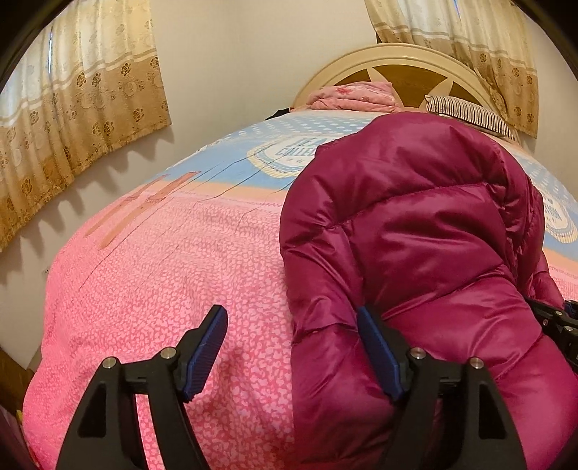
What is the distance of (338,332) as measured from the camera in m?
0.099

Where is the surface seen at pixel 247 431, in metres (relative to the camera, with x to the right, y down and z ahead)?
(-0.026, 0.109, 0.098)

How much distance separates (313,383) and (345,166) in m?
0.114

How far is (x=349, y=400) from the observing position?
71mm

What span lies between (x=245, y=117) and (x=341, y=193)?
7.100 feet

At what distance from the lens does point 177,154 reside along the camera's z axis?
135.3 centimetres

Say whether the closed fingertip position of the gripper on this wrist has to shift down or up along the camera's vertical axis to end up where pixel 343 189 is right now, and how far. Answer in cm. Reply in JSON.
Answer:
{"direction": "up", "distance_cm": 6.7}

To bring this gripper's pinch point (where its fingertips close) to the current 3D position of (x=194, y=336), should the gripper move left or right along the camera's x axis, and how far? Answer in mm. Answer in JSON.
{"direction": "left", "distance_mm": 41}

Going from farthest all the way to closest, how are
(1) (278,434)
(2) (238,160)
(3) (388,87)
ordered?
(3) (388,87)
(2) (238,160)
(1) (278,434)

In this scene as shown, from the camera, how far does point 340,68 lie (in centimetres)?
126.4

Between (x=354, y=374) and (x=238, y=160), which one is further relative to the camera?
(x=238, y=160)

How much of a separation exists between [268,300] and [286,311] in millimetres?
19

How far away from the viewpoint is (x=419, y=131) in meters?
0.102

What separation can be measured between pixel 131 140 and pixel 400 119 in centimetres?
144.2

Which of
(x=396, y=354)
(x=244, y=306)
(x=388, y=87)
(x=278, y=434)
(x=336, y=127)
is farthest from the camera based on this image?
(x=388, y=87)

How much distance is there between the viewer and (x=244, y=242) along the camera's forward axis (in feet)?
0.776

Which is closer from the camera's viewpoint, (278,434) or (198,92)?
(278,434)

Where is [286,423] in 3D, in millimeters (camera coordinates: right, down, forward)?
(-3, 105, 104)

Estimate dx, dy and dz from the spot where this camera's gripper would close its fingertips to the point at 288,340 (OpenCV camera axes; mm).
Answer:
(-2, 30, 18)

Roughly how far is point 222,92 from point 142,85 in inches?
31.17

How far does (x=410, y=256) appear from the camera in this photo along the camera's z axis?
9.7 centimetres

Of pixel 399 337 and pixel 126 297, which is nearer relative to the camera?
pixel 399 337

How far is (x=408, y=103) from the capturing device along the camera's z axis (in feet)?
3.961

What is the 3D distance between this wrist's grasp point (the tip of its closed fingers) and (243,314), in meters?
0.056

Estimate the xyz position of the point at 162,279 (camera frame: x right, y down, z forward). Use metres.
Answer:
(-0.137, 0.032, 0.207)

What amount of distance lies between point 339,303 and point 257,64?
223.3 centimetres

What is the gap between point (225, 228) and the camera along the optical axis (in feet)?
0.861
